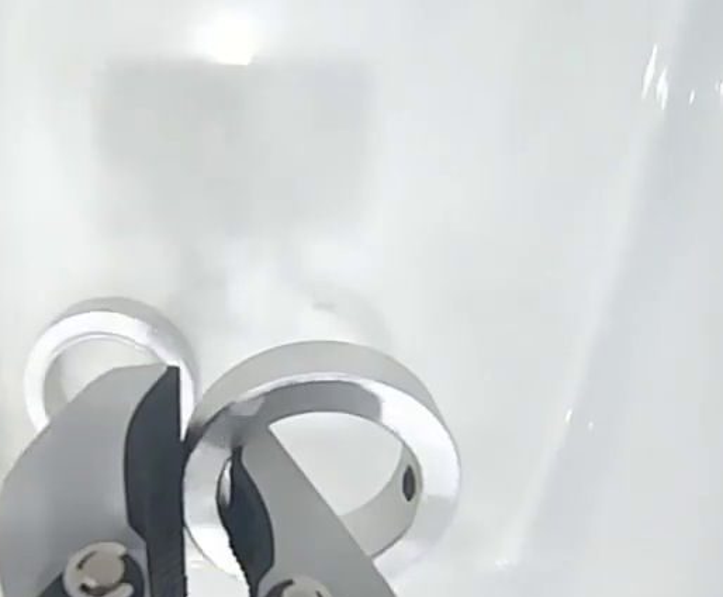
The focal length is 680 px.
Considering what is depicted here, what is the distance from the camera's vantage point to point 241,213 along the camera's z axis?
0.604ft

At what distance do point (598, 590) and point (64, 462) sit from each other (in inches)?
7.96

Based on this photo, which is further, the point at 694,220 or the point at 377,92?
the point at 694,220

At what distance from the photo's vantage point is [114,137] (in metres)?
0.17

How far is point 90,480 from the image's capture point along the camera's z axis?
93mm

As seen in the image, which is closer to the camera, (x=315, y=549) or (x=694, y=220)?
(x=315, y=549)

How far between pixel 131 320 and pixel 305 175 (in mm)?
59

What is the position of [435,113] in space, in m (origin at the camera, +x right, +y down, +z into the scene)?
(0.017, -0.045, 0.186)

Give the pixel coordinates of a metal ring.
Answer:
(370,406)

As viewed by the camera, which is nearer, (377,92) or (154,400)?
(154,400)

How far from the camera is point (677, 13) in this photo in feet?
0.62

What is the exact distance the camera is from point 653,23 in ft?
0.62

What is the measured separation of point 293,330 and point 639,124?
99mm

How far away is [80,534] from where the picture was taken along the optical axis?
0.09 metres

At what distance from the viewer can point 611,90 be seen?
0.625 feet

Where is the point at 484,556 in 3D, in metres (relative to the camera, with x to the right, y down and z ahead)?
(0.042, 0.085, 0.225)

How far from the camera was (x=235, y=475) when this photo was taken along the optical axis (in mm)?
118

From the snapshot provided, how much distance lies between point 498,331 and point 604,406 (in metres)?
0.04
